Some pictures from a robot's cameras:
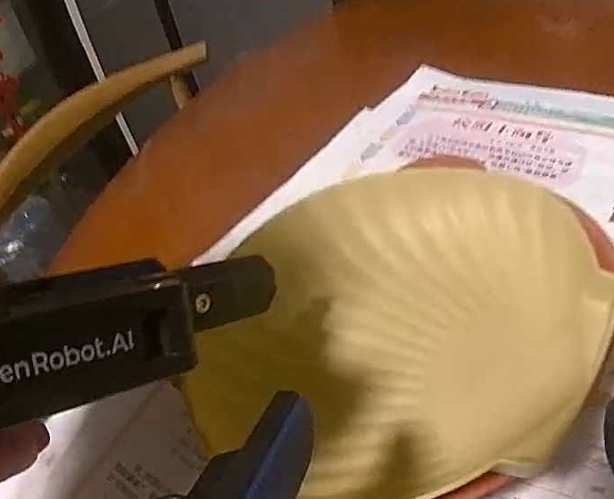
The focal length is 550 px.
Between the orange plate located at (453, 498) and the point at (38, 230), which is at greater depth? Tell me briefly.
The point at (38, 230) is farther.
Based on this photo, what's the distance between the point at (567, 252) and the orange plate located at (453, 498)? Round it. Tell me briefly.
10 centimetres or so.
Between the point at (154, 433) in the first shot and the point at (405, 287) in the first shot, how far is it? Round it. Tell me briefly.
Somewhere around 12 centimetres.
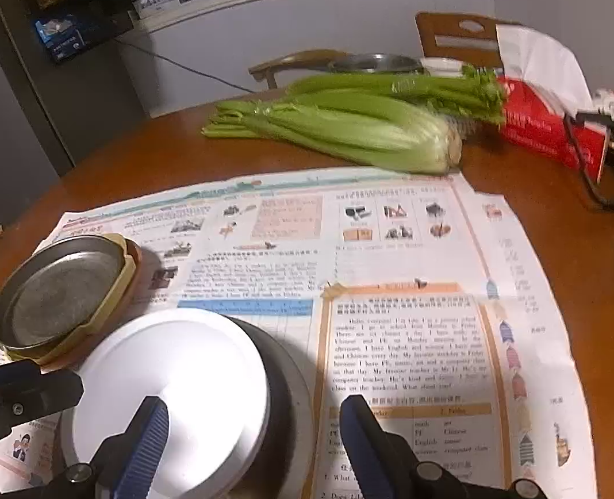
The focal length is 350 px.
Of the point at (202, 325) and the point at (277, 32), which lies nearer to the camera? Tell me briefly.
Going with the point at (202, 325).
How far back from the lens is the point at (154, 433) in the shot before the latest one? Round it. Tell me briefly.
I'd say 21 centimetres.
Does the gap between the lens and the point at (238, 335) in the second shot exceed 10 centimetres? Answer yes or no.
Yes
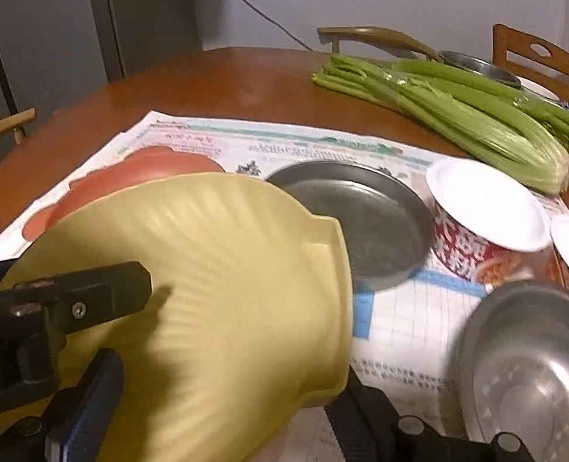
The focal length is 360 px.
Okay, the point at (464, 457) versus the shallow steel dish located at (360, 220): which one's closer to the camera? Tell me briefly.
Should be the point at (464, 457).
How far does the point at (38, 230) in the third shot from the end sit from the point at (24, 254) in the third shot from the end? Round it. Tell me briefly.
Close to 7 centimetres.
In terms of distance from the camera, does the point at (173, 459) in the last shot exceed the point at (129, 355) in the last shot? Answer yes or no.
No
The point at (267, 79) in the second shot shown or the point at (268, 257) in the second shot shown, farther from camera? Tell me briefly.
I'd go with the point at (267, 79) in the second shot shown.
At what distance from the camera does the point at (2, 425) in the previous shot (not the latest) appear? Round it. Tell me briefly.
About 9 centimetres.
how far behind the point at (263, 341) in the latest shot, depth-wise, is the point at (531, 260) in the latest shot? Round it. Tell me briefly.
Estimated 14 centimetres.
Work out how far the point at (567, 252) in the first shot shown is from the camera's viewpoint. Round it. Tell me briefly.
17 centimetres, roughly.
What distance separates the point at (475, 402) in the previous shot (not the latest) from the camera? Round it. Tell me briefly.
It's about 17 centimetres away.
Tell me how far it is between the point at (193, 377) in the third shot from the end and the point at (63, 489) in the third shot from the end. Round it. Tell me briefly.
That's roughly 10 centimetres.
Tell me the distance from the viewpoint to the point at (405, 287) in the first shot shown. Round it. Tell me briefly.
The camera is 21 centimetres from the point at (405, 287) in the first shot shown.
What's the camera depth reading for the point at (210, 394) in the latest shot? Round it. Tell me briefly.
11 centimetres from the camera.
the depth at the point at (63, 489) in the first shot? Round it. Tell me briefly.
Its depth is about 20 centimetres.
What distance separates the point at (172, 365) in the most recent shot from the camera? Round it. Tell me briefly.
Roughly 12 centimetres from the viewpoint.
